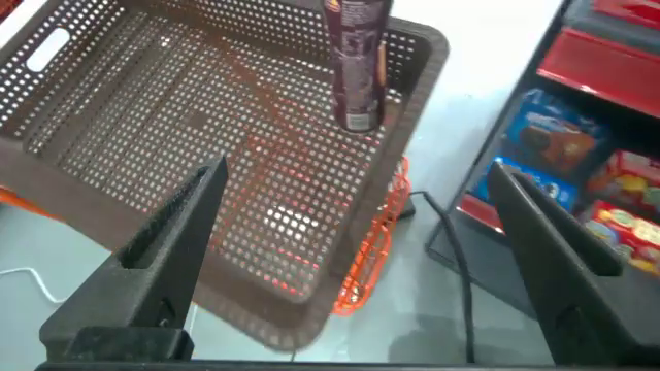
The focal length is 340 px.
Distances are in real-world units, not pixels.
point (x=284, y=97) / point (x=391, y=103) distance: 139 millimeters.
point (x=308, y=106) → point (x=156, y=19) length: 302 millimeters.
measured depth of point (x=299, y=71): 456 millimeters.
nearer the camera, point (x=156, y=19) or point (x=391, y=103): Point (x=391, y=103).
